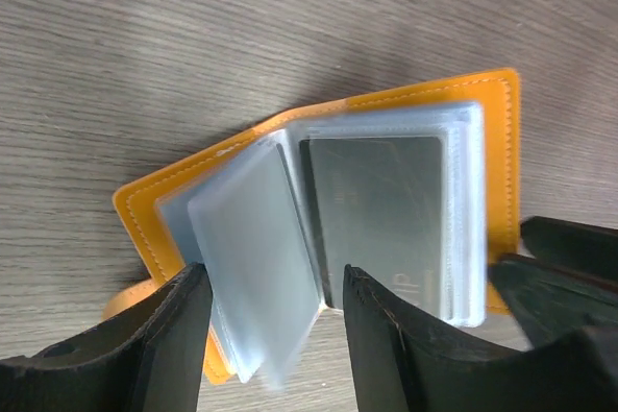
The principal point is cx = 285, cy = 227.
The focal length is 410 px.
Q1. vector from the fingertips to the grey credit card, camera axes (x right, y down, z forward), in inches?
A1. 1.5, -1.3, 0.3

